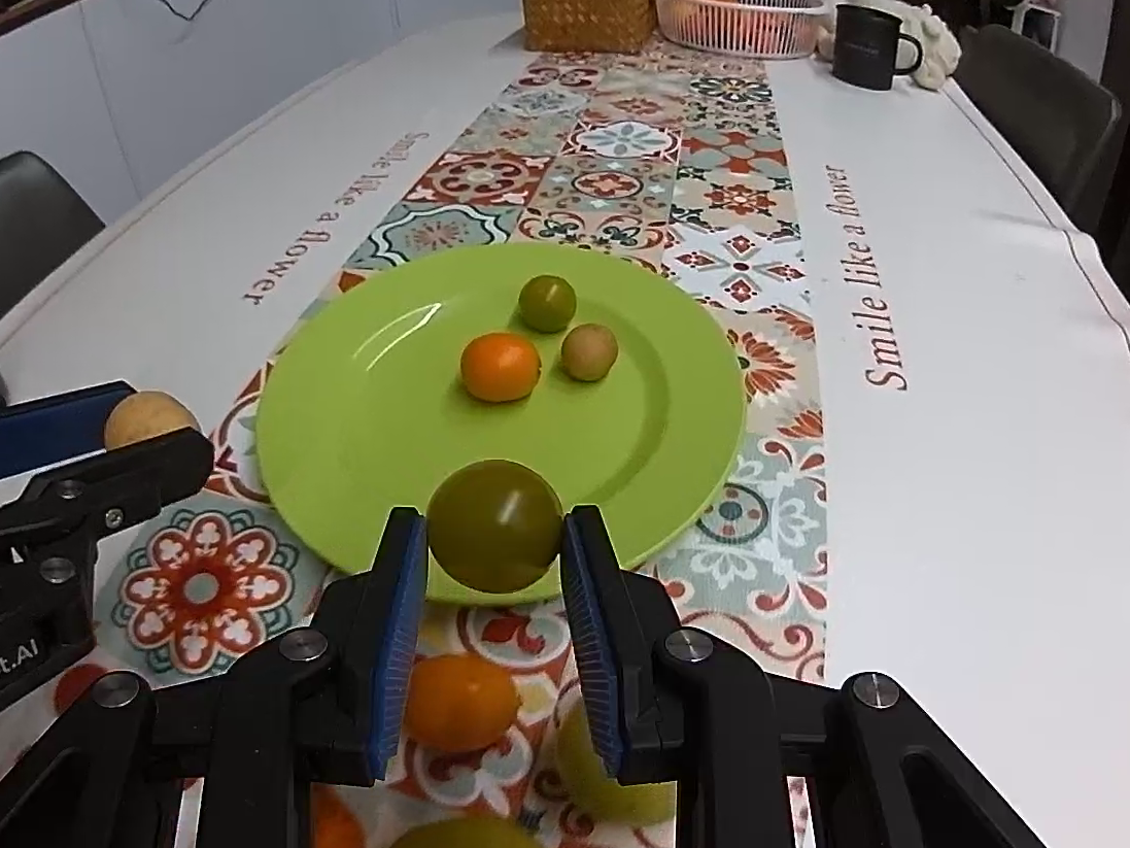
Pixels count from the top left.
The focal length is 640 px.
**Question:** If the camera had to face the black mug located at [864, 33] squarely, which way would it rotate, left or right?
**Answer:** right

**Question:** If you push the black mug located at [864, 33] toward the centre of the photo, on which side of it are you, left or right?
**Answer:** right

